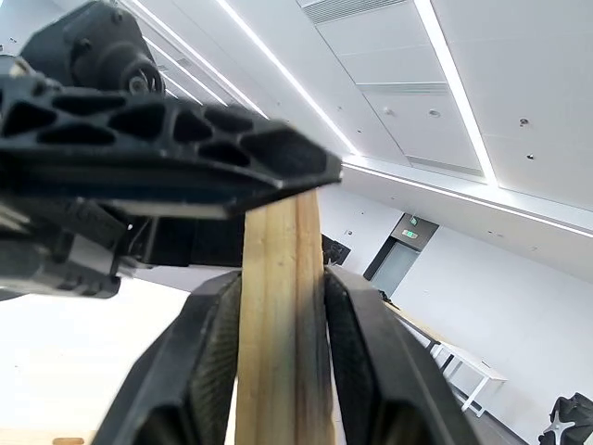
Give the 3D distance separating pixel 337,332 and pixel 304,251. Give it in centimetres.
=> 2.7
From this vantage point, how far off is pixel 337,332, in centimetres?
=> 8.1
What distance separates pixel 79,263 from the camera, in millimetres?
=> 110
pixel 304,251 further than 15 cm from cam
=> nope
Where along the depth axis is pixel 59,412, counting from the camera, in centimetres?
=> 32.5
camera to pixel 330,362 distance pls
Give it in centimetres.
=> 8.5
